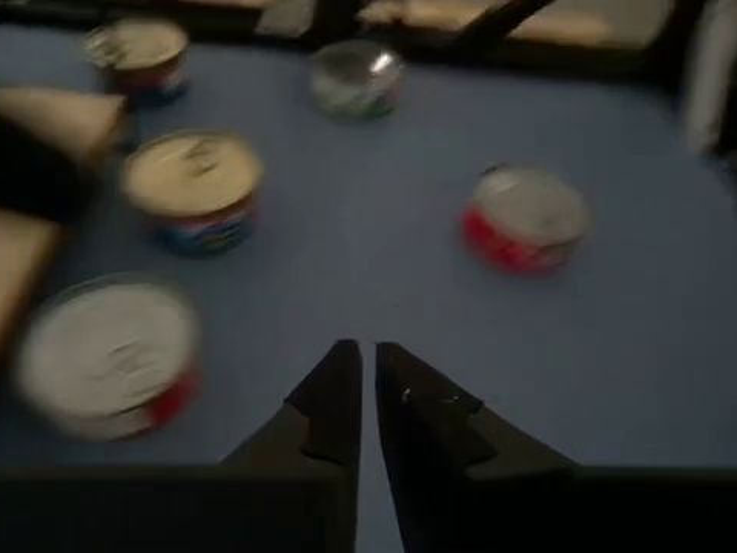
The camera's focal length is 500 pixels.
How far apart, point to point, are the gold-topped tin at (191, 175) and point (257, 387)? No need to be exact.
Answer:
15 centimetres.
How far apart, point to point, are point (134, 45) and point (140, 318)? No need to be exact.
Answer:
28 centimetres.
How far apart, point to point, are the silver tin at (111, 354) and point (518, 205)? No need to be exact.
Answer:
28 centimetres.
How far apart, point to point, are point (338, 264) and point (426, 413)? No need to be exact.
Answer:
27 centimetres.
